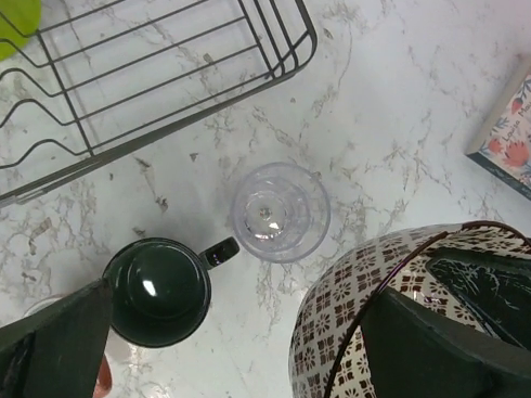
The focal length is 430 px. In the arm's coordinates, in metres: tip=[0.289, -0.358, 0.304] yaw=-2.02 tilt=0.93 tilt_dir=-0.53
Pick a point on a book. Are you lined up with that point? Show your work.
Book: at (527, 141)
Where the gripper would land if lowered vertically: (212, 269)
Gap right in the image ≈ 0.330 m
Gap up in the image ≈ 0.128 m
Image right, in the arm's axes = (cos(yaw), sin(yaw)) = (cos(-2.02), sin(-2.02)) = (-0.434, -0.901)
Image up, in the arm's axes = (-sin(yaw), cos(yaw)) = (0.901, -0.434)
Move = gap right × image right + gap up × image up = 0.330 × (-0.434, -0.901) + 0.128 × (0.901, -0.434) = (-0.028, -0.353) m
Target = tip + move = (0.289, -0.358) + (-0.028, -0.353) = (0.261, -0.711) m
Distance to move = √((-0.028)² + (-0.353)²) = 0.354 m
Lined up (within 0.02 m)? 0.354 ≥ 0.02, so no
